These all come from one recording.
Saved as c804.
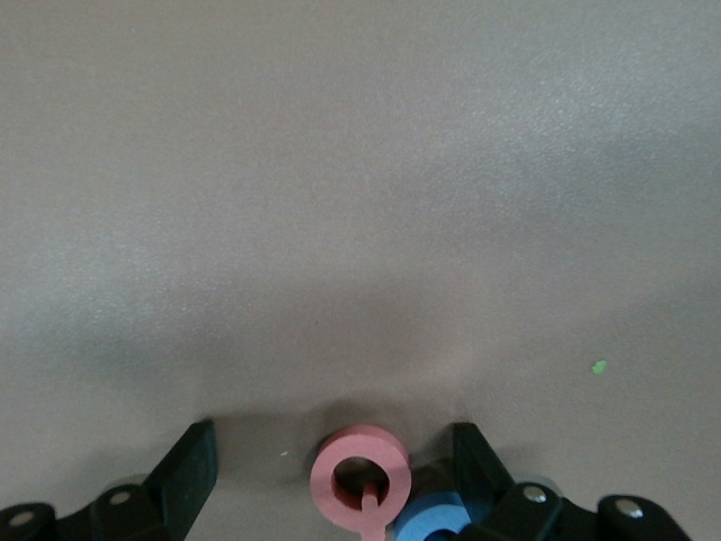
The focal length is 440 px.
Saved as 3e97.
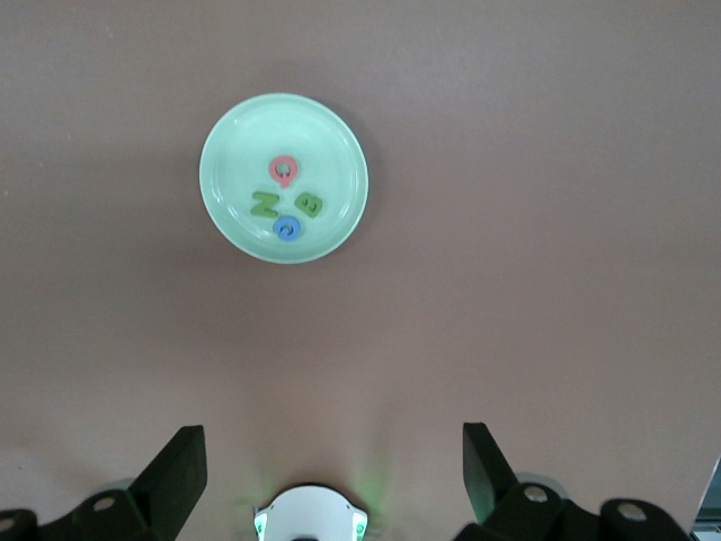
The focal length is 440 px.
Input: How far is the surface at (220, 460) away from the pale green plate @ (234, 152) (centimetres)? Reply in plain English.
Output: Measured point to point, the surface at (220, 460) and the pale green plate @ (234, 152) are 47.9 centimeters apart.
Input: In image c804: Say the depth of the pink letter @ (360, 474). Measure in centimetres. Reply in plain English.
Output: Measured from the camera, the pink letter @ (360, 474) is 14.7 centimeters away.
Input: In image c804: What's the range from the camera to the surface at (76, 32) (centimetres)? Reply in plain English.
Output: The camera depth at the surface at (76, 32) is 14.0 centimeters.
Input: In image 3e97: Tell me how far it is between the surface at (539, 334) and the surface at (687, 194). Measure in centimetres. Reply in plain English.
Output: Measured in 3D, the distance from the surface at (539, 334) to the surface at (687, 194) is 25.9 centimeters.
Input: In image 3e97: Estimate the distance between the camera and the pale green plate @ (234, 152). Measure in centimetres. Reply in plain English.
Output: The z-distance from the camera to the pale green plate @ (234, 152) is 51.8 centimeters.
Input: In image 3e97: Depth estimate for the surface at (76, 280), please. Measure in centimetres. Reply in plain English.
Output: The distance between the lens and the surface at (76, 280) is 57.5 centimeters.
